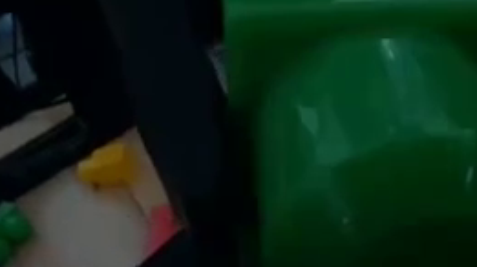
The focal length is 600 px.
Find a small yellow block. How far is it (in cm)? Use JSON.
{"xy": [108, 167], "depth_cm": 65.0}
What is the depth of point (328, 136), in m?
0.062
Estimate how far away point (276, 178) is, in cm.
6.4
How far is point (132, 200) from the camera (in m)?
0.629
